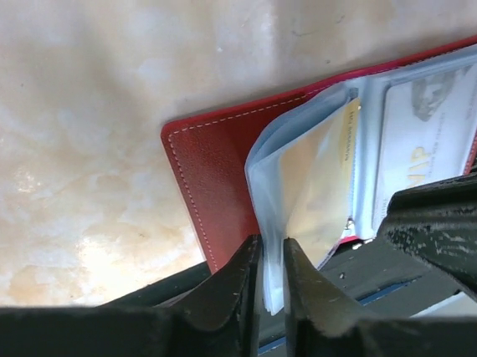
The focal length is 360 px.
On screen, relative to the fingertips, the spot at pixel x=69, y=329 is lower.
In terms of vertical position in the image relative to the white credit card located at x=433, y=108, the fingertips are further down.
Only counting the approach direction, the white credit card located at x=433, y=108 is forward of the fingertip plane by 0.060 m.
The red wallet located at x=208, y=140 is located 0.050 m from the end effector's fingertips.
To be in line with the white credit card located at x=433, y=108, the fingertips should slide 0.076 m right.
